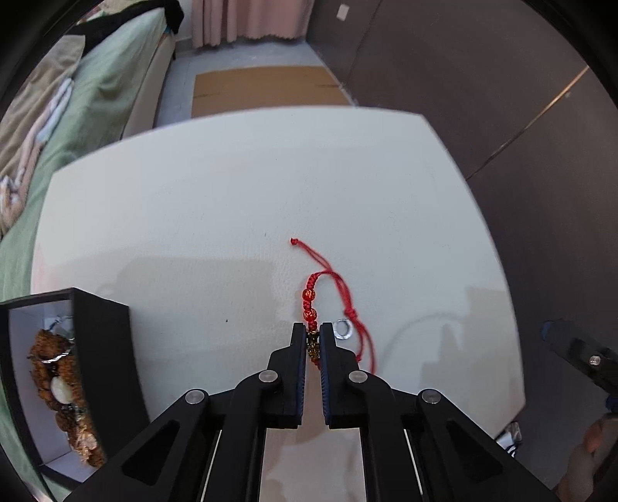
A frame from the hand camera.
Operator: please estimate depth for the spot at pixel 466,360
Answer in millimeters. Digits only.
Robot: 150
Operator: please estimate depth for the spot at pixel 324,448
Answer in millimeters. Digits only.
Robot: 117
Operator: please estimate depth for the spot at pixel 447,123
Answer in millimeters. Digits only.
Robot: 488
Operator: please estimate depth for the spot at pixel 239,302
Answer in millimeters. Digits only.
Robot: 136
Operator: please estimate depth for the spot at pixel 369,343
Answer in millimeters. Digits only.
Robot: 143
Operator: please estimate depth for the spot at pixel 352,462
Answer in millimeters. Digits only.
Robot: 116
